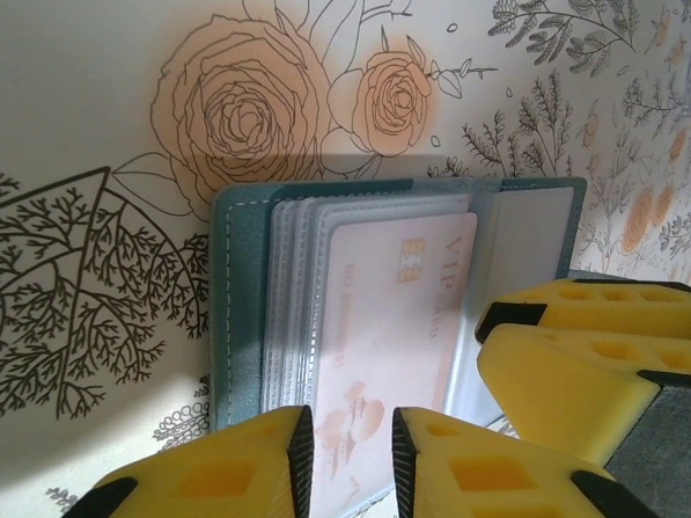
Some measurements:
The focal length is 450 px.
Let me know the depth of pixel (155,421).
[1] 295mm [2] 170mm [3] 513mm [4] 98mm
4
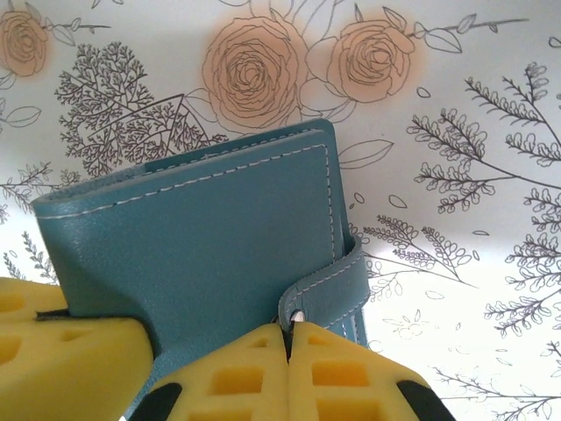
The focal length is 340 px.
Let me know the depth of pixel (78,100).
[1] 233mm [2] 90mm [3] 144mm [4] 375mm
3
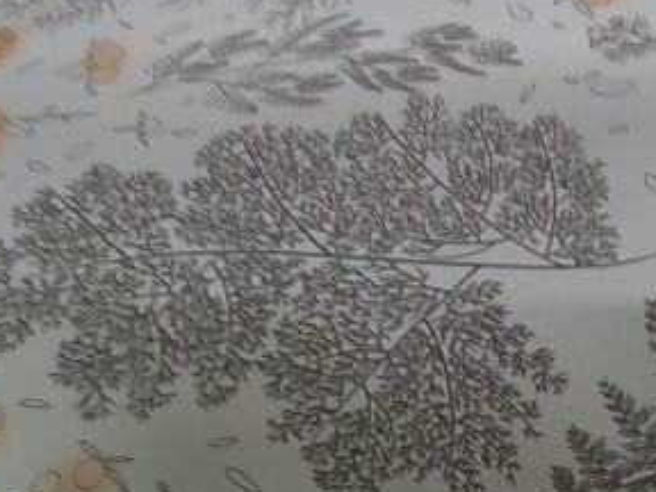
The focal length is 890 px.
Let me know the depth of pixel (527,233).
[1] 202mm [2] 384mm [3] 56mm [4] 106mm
1
